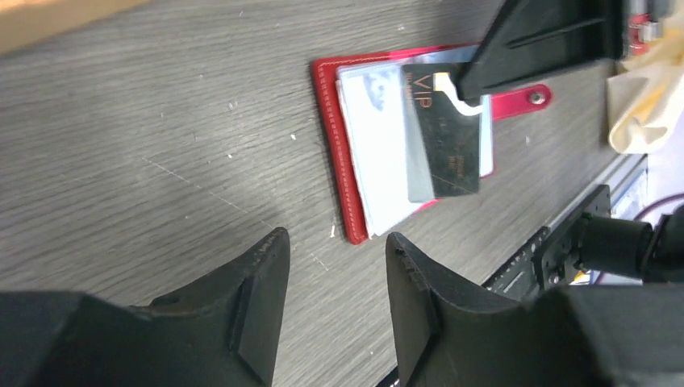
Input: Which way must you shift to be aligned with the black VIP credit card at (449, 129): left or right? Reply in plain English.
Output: To line up with the black VIP credit card at (449, 129), the gripper must shift right.
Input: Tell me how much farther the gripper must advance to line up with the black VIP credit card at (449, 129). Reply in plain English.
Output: Depth-wise, along the approach, the black VIP credit card at (449, 129) lies in front of the fingers by 92 millimeters.
